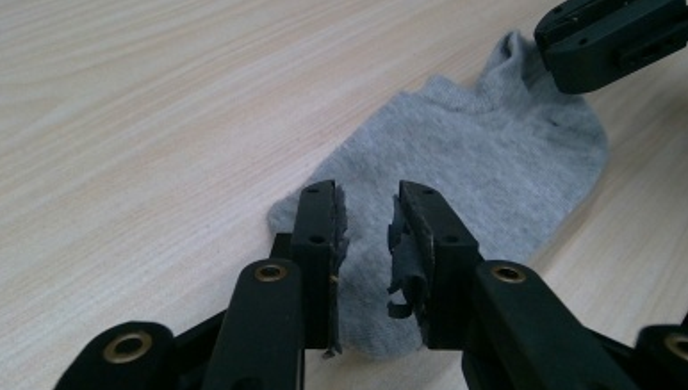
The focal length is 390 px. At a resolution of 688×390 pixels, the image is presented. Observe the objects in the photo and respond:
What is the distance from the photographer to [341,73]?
20.0cm

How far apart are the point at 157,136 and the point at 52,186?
0.143 ft

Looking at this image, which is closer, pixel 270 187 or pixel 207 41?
pixel 270 187

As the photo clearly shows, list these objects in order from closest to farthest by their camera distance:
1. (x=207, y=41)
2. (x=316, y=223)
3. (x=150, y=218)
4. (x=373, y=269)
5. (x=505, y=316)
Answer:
(x=505, y=316) < (x=316, y=223) < (x=373, y=269) < (x=150, y=218) < (x=207, y=41)

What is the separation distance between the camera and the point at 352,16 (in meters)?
0.229

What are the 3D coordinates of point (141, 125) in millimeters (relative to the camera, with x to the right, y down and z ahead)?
(-89, -31, 168)

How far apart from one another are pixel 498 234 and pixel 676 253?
0.256 ft

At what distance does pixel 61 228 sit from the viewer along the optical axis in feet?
0.453

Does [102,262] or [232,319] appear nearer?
[232,319]

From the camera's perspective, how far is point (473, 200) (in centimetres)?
16.1

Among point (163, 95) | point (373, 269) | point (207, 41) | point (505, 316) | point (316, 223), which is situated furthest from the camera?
point (207, 41)

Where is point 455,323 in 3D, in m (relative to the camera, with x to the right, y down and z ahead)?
(0.021, 0.024, 0.072)

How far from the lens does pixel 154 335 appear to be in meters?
0.058

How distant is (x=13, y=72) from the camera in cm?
17.7

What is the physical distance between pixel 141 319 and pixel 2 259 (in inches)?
2.18

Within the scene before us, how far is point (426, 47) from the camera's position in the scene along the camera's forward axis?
22.0 cm

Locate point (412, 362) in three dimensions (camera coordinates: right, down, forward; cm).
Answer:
(2.2, 5.4, 12.5)

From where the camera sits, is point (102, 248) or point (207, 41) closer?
point (102, 248)

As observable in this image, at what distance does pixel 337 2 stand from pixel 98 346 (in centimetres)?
23.0

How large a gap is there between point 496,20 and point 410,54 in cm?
7.1

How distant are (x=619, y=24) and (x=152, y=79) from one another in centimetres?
19.4

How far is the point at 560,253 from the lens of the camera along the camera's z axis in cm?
15.5

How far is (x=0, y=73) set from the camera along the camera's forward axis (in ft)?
0.578
